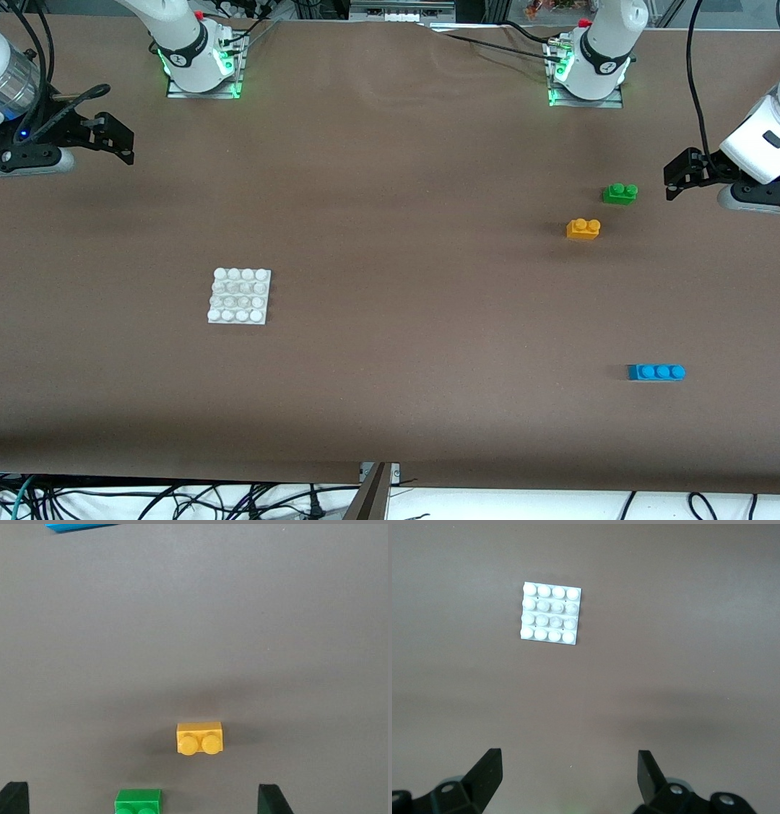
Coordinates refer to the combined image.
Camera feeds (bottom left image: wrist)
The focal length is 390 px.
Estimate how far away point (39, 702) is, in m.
0.576
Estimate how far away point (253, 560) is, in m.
0.536
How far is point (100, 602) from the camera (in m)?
0.552
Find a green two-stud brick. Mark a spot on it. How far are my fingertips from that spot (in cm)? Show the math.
Where the fingertips would meet: at (144, 792), depth ≈ 16.4 cm
Green two-stud brick: at (138, 807), depth ≈ 53.8 cm
Forward = object depth - fingertip depth = 53.8 - 16.4 = 37.4 cm
Right of the fingertips ≈ -3.2 cm
Down from the fingertips ≈ 16.2 cm
Total distance = √(forward² + right² + down²) = √(37.4² + (-3.2)² + 16.2²) = 40.9 cm
